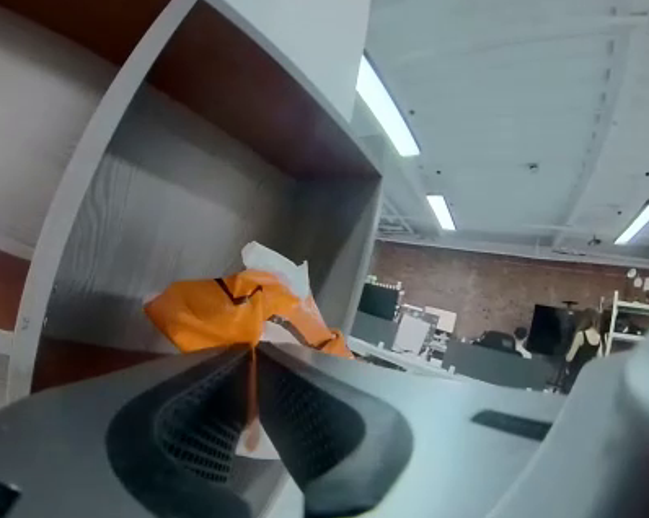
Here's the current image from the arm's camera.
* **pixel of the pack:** (233, 305)
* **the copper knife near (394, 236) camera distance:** no copper knife visible
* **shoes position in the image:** can't see any shoes
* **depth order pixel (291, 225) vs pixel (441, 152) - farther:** pixel (441, 152)
